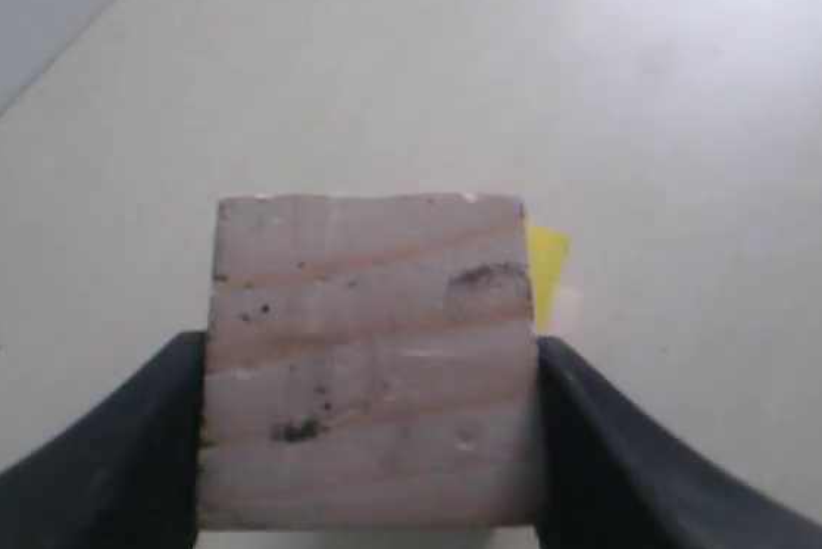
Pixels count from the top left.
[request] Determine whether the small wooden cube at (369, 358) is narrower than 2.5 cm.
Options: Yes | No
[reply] No
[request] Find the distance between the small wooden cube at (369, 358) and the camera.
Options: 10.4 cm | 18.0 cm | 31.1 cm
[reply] 10.4 cm
